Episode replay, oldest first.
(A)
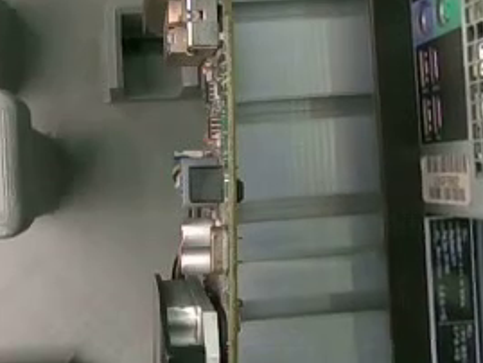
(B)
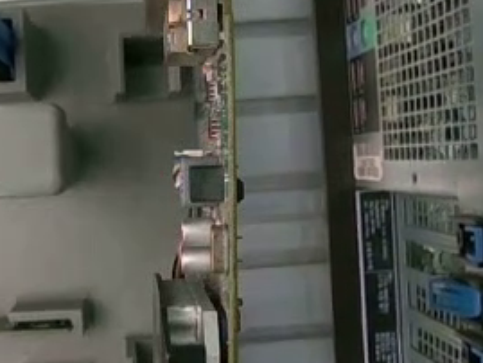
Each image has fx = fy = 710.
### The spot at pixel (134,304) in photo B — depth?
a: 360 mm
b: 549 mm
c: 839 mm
a

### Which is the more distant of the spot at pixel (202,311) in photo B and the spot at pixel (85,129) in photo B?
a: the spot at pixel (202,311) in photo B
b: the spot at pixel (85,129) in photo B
b

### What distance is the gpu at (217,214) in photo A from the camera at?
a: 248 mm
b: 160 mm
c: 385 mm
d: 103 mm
b

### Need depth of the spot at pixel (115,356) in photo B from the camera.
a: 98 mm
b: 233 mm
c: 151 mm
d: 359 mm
d

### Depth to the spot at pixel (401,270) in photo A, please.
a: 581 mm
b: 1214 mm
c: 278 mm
c

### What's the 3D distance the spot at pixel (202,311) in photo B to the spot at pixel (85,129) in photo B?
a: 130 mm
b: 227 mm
b

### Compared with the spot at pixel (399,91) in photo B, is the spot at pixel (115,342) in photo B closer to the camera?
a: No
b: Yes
a

